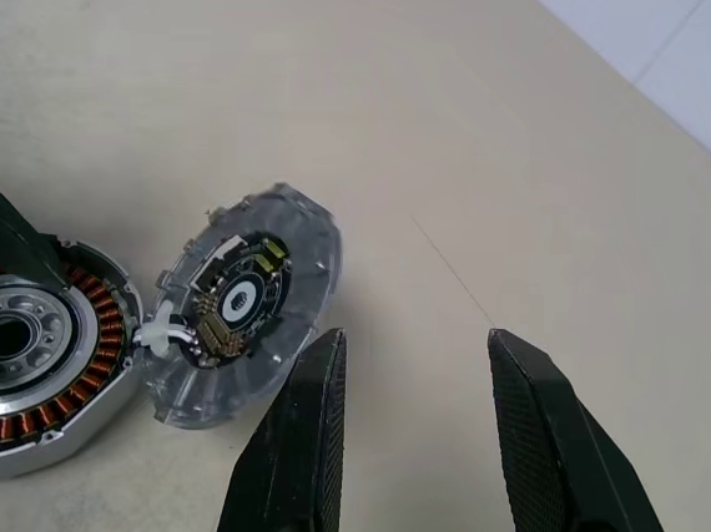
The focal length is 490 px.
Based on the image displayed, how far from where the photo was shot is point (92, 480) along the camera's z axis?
0.17 meters

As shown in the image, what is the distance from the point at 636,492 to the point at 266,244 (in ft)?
0.45

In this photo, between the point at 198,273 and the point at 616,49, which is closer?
the point at 198,273

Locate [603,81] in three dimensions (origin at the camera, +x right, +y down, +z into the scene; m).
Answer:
(0.256, -0.191, 0.498)

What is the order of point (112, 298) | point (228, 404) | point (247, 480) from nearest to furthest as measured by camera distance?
point (247, 480) → point (228, 404) → point (112, 298)

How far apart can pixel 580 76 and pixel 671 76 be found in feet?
0.27

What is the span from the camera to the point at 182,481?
18.0 cm

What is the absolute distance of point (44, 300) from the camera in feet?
0.61

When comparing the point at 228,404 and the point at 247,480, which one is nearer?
the point at 247,480

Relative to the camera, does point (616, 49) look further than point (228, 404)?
Yes

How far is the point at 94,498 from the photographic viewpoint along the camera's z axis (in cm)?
17.0

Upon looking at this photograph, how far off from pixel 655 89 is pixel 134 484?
0.54 metres

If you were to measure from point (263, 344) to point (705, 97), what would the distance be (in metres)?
0.49

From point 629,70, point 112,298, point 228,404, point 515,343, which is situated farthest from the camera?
point 629,70

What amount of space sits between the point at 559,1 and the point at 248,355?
0.55 m

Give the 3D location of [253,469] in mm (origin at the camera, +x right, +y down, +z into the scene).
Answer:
(-14, 28, 66)

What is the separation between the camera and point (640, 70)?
477 millimetres

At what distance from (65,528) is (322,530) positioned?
148mm

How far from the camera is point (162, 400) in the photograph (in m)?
0.14

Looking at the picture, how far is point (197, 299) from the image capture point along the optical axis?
0.17m

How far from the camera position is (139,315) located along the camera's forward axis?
0.20 metres

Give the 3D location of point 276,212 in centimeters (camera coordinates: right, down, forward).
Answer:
(-2.8, -1.9, 17.8)

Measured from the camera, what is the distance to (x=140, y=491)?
0.17 meters
